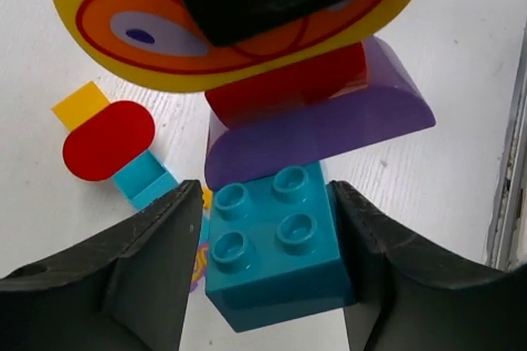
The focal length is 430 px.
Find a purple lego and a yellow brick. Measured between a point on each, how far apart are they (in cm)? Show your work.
Purple lego: at (385, 110), depth ≈ 10.6 cm
Yellow brick: at (88, 102), depth ≈ 27.9 cm
Difference in the image plane ≈ 15.1 cm
Depth difference = 27.9 - 10.6 = 17.3 cm
Total distance = √(difference in the image plane² + depth difference²) = √(15.1² + 17.3²) = 23.0 cm
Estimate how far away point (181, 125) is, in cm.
35.2
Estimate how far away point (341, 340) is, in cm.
35.2
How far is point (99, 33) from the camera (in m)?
0.072
